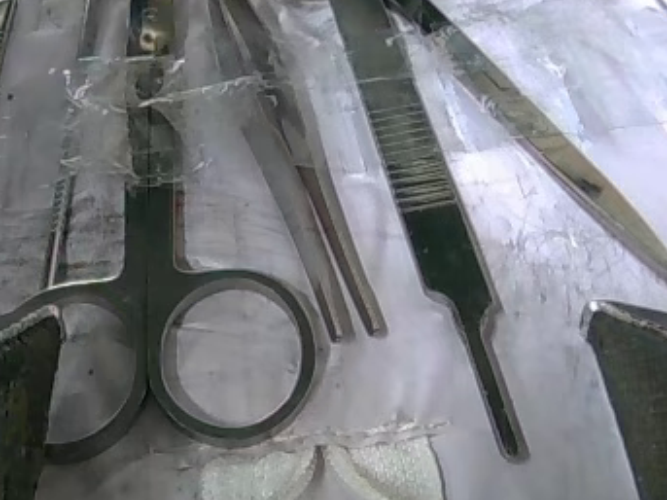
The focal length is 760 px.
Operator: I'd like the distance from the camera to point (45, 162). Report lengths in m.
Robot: 0.125m.
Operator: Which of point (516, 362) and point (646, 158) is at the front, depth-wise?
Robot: Point (516, 362).
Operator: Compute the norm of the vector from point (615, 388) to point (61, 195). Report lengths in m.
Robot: 0.086m.
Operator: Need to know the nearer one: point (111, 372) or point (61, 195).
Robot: Point (111, 372).
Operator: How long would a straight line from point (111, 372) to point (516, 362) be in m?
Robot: 0.055m.
